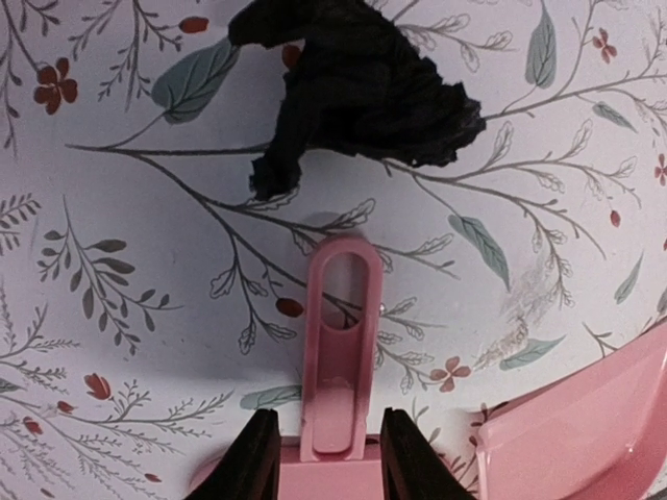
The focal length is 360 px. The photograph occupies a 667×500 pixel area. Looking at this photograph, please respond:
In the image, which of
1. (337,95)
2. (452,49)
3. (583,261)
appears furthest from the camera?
(583,261)

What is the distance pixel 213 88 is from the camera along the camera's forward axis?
0.088 meters

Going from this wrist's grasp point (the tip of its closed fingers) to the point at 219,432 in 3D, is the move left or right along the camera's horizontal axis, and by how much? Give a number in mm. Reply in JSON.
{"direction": "left", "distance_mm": 41}

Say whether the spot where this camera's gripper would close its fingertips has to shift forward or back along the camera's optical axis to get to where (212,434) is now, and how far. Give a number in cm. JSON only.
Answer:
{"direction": "forward", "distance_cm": 1.9}

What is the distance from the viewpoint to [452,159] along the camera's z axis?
0.268 ft

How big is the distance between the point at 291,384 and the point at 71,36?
0.135m

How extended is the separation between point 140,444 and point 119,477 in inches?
1.22

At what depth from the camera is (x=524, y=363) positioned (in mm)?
119

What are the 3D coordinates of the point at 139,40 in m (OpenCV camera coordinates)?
(-0.056, -0.060, 0.082)

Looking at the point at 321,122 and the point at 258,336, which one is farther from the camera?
the point at 258,336

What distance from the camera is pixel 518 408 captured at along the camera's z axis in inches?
4.77

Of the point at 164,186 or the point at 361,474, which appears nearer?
the point at 164,186

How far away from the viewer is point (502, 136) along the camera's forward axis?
0.323 ft

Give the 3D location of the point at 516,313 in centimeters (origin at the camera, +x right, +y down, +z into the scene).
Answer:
(6.6, 2.4, 11.3)

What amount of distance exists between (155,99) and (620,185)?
0.546 ft

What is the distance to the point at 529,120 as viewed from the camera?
0.098 m

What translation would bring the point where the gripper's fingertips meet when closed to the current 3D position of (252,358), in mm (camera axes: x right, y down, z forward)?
(-25, -16, 13)

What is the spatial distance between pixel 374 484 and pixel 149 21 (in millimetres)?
181

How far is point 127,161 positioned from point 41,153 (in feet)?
0.113

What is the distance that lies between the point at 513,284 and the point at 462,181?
0.041 meters

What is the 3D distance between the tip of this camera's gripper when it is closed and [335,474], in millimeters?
44

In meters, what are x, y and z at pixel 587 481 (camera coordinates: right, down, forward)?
(0.164, 0.151, 0.151)

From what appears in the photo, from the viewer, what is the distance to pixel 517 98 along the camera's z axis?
0.315ft

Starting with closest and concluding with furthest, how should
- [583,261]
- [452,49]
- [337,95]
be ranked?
1. [337,95]
2. [452,49]
3. [583,261]

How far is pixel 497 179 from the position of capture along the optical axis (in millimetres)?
101

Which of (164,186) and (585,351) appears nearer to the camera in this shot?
(164,186)

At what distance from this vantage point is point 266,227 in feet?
0.321
